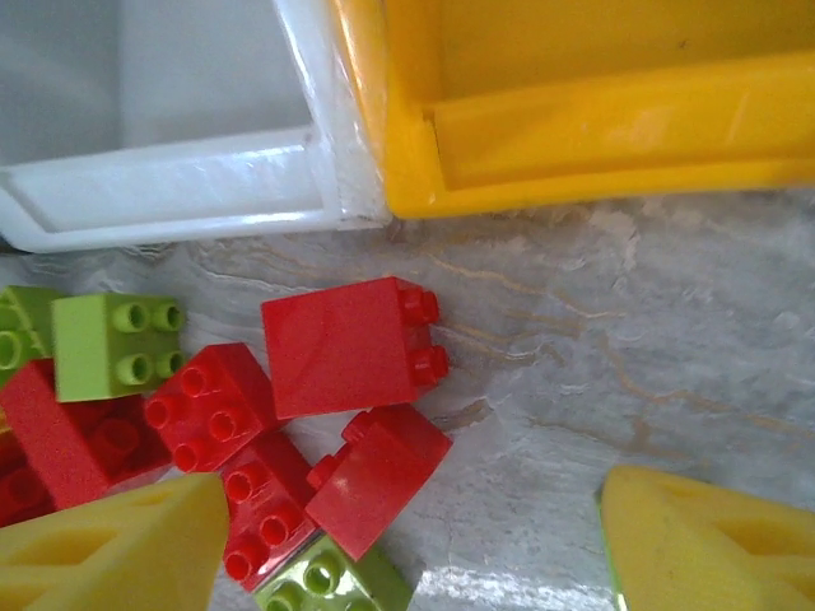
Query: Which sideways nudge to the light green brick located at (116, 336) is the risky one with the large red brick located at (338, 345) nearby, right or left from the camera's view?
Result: right
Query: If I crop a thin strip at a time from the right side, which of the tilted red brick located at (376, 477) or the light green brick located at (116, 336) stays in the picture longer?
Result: the light green brick
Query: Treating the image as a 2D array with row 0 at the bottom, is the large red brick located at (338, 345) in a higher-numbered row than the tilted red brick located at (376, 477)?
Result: yes
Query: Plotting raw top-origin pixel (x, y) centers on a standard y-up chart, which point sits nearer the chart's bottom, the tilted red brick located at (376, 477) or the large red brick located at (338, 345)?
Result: the large red brick
